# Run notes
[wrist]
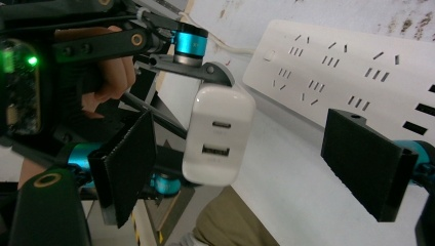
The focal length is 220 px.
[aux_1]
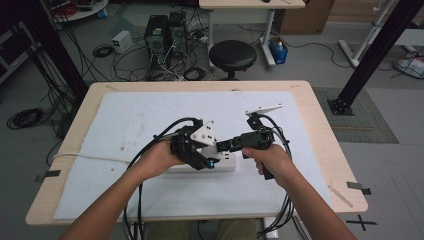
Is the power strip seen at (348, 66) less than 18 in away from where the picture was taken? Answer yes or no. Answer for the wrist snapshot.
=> Yes
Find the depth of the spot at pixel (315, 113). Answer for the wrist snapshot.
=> ~8 in
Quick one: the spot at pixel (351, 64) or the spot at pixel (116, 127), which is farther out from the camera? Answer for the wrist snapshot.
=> The spot at pixel (351, 64)
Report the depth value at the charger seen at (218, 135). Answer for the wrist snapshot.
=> ~5 in
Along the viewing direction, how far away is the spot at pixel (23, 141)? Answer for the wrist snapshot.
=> ~5 in
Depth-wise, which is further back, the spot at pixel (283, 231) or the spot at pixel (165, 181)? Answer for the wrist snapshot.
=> The spot at pixel (283, 231)
